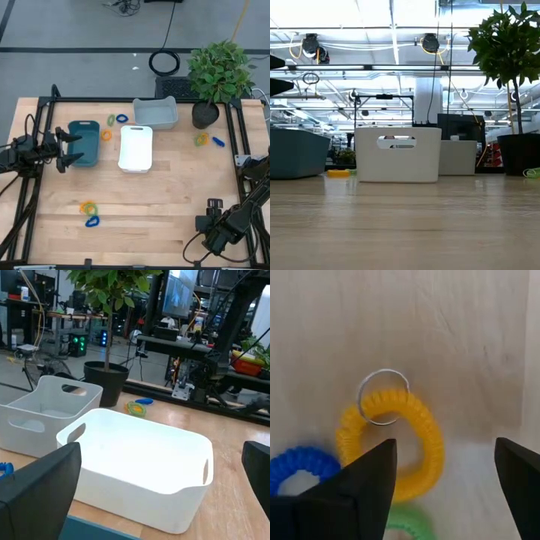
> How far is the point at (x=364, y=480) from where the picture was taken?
Around 67 mm
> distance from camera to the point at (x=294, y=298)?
Around 101 mm
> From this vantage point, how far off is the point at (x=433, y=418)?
Around 111 mm
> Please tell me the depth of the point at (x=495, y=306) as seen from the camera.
Around 100 mm
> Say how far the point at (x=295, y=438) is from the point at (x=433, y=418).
Around 64 mm
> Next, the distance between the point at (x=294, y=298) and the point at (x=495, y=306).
Around 83 mm
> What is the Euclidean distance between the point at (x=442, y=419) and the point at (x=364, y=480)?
Around 54 mm
